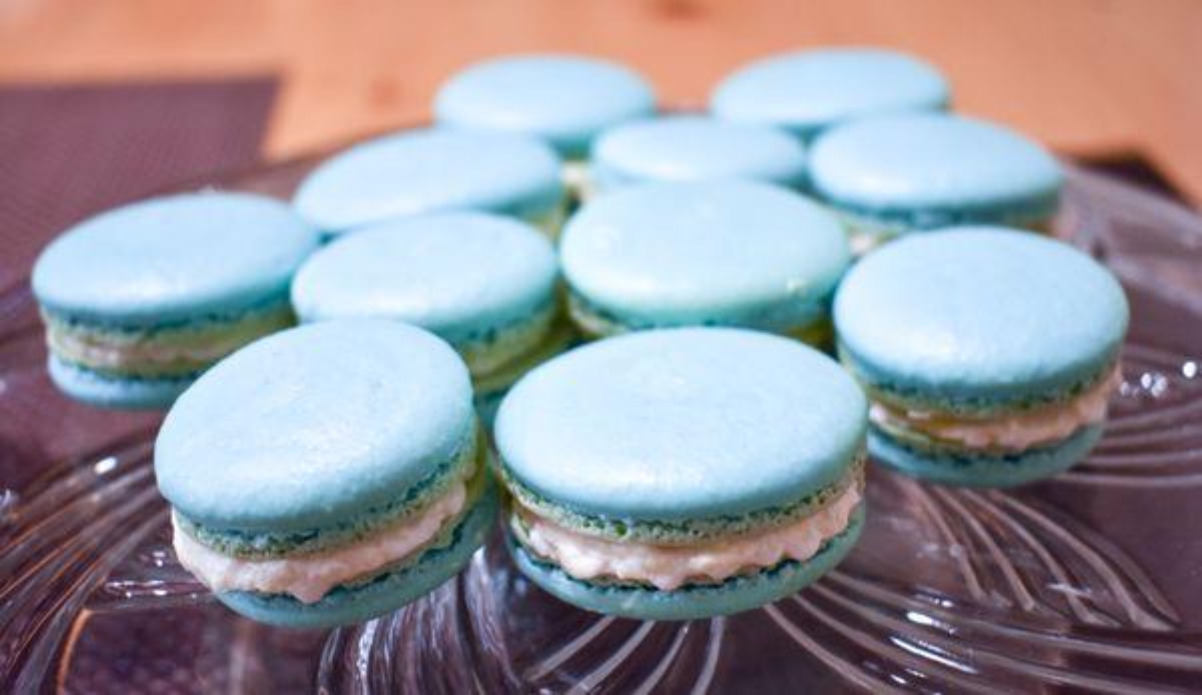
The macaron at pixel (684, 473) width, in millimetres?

43

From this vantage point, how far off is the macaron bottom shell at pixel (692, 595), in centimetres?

22.6

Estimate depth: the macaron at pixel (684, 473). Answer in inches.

8.7

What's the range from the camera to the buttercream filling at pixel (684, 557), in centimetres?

22.4

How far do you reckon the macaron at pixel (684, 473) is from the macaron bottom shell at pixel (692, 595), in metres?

0.016

